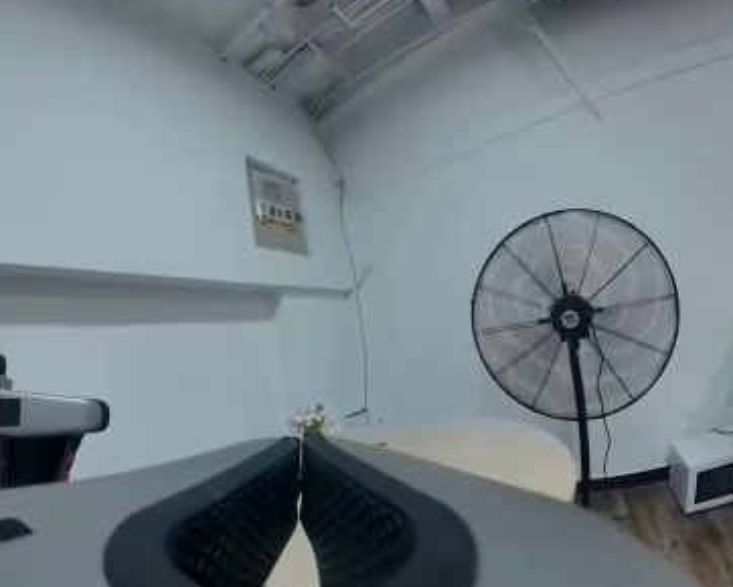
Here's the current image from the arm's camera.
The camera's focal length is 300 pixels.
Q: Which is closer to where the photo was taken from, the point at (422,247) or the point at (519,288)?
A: the point at (519,288)
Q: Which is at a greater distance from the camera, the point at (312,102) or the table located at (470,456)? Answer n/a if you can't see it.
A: the point at (312,102)
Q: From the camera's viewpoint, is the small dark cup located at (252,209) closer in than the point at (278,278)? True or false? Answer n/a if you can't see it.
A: n/a
